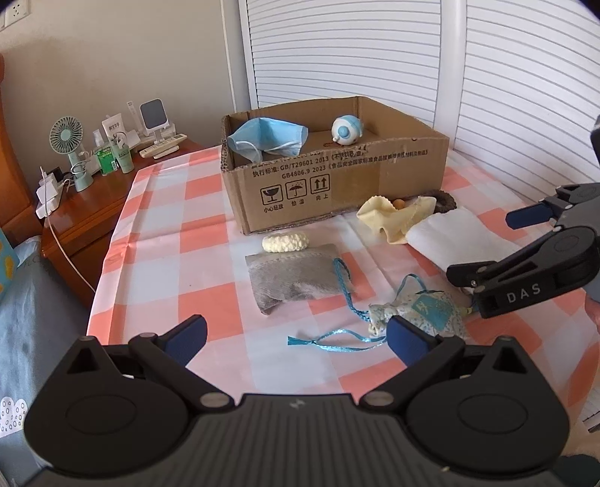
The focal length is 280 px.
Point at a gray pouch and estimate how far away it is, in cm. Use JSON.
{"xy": [303, 274], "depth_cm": 22.1}
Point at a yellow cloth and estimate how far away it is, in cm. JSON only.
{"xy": [378, 214], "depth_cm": 25.0}
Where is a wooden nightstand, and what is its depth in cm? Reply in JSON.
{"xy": [86, 217], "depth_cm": 47.4}
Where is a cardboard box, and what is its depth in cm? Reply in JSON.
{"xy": [398, 156], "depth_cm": 27.1}
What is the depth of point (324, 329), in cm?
20.7
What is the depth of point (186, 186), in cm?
38.8
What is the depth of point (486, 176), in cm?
35.7
